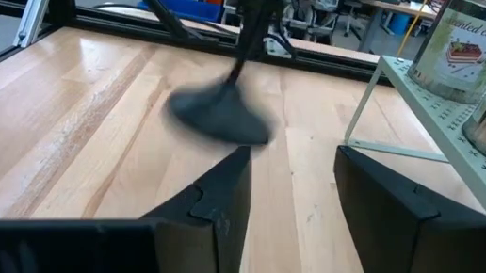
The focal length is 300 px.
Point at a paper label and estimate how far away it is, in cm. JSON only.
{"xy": [471, 46], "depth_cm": 26.8}
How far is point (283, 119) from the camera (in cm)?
45.5
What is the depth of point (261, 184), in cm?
33.5
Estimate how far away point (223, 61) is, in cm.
58.1
